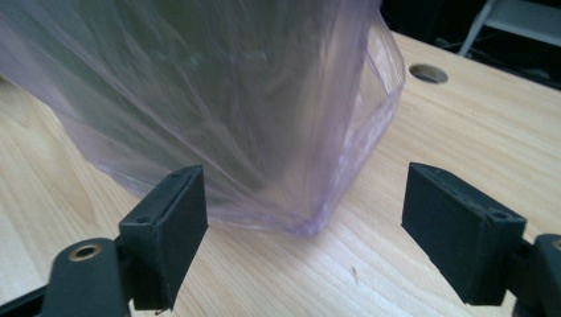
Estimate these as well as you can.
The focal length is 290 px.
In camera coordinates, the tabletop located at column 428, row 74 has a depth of 37cm.
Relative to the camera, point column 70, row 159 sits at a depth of 24cm.
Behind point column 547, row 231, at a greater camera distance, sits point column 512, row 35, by 147cm.
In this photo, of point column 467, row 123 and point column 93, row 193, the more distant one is point column 467, row 123.
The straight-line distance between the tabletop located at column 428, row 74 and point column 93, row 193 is 39cm.
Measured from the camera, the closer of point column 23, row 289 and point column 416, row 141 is point column 23, row 289.
